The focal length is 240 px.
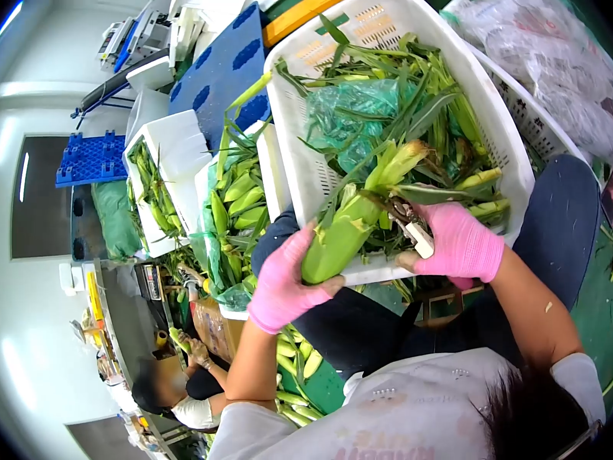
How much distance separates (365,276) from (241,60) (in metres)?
1.228

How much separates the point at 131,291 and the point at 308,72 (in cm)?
252.1

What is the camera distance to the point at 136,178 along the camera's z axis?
1091 millimetres

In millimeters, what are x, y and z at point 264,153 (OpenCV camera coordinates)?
(-120, -219, 641)

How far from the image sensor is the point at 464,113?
379mm

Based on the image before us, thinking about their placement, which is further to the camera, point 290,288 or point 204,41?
point 204,41

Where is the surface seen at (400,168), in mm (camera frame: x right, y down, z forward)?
(91, -59, 211)

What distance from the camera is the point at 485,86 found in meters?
0.260

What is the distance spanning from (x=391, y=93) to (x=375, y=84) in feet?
0.149

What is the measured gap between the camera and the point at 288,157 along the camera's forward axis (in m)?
0.534

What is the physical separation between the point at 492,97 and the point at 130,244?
2.159 m

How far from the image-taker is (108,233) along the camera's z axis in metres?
1.400

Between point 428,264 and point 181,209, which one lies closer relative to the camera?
point 428,264

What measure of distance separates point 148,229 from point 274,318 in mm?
1369

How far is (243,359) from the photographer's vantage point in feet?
1.031

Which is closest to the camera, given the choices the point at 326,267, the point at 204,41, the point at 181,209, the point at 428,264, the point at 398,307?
the point at 428,264

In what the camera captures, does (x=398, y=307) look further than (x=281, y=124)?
Yes

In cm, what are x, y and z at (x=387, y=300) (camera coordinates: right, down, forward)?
(28.4, 24.9, 77.1)

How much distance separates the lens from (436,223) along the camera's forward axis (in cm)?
22.4

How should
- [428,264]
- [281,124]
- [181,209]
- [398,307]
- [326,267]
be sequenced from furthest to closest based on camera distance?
[181,209]
[398,307]
[281,124]
[326,267]
[428,264]

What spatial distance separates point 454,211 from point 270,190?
19.63 inches

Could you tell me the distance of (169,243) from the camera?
123.5cm

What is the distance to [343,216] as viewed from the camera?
0.826 feet
